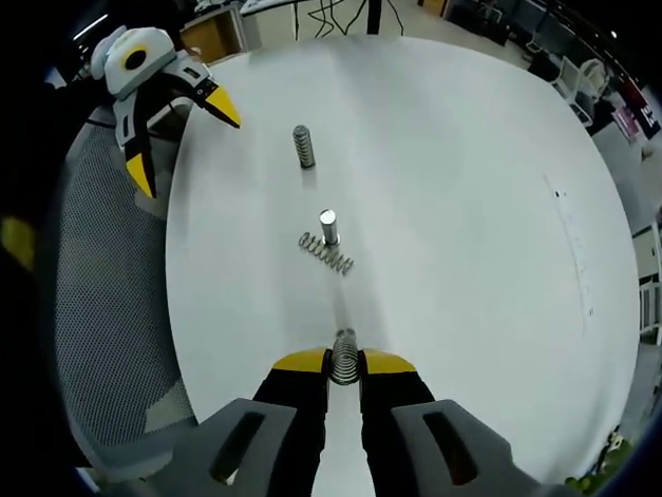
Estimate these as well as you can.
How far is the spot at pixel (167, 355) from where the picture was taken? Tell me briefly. 7.7 in, roughly.
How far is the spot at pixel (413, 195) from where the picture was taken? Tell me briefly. 8.8 in, roughly.
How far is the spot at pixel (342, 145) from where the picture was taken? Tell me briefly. 9.6 in, roughly.
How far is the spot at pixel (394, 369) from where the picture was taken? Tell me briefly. 3.2 in, roughly.
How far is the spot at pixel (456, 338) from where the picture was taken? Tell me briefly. 7.2 in, roughly.
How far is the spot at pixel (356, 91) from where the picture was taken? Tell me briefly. 10.7 in, roughly.
